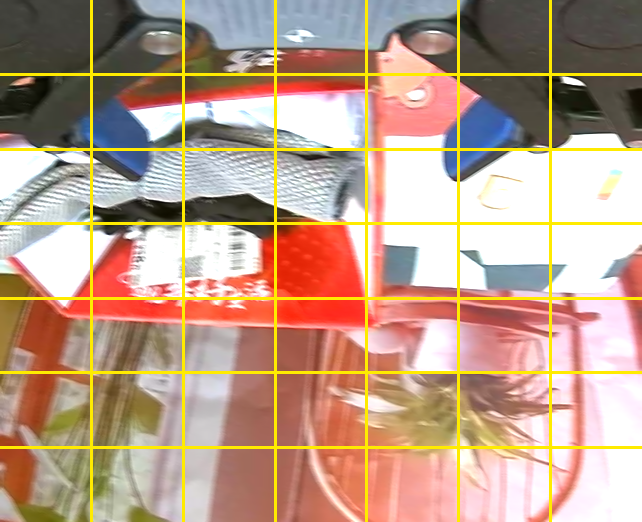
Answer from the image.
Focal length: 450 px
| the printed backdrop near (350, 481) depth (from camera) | 53.3 cm |
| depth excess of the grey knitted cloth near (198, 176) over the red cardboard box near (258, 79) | 8.0 cm |
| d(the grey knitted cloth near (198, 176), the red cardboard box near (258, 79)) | 9.8 cm |
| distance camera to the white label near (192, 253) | 41.7 cm |
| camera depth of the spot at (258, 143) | 25.6 cm |
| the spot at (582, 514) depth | 47.8 cm |
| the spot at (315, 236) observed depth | 41.8 cm |
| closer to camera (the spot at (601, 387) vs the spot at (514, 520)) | The spot at (514, 520) |
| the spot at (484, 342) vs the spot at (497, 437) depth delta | 8.4 cm |
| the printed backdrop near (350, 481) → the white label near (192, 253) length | 35.0 cm |
